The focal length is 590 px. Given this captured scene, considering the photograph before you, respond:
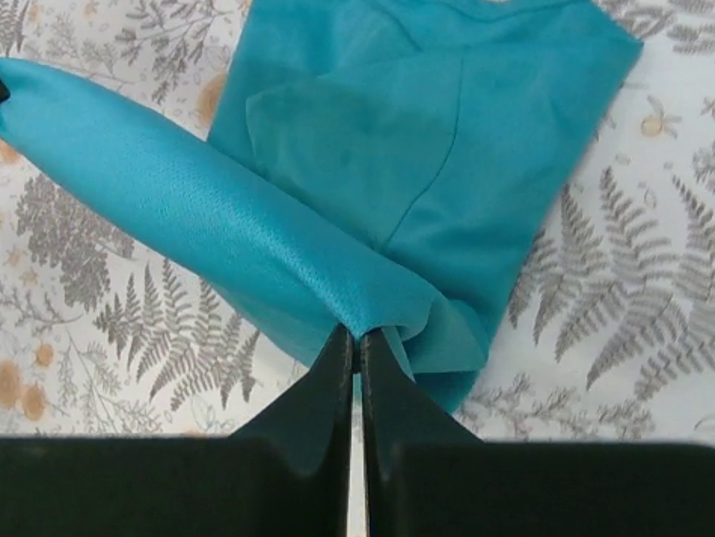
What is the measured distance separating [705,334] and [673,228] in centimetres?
4.7

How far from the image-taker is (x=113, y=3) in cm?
45.8

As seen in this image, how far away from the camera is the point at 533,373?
0.930 feet

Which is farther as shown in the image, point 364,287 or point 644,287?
point 644,287

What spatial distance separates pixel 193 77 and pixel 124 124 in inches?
8.42

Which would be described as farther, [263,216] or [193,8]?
[193,8]

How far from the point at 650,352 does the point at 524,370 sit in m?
0.057

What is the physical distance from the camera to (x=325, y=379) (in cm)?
10.4

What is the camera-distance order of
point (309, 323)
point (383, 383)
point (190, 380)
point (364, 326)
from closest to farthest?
point (383, 383) → point (364, 326) → point (309, 323) → point (190, 380)

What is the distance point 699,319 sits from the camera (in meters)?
0.251

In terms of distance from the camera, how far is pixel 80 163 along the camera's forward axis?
0.215 meters

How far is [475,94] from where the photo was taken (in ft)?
0.972

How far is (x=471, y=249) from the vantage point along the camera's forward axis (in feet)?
0.957

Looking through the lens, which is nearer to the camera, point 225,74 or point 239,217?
point 239,217

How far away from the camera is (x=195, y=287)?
395mm

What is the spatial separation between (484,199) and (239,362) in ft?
0.605

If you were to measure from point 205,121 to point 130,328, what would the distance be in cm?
15.5

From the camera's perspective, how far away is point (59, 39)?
1.609ft

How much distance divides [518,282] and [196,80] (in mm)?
262

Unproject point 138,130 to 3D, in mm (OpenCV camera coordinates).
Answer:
(-78, -49, 209)

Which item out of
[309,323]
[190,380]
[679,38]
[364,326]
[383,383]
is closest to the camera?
[383,383]

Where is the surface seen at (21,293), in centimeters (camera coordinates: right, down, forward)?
(-27.7, 2.1, 49.0)

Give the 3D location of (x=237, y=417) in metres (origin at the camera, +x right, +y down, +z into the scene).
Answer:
(-0.074, 0.092, 0.370)
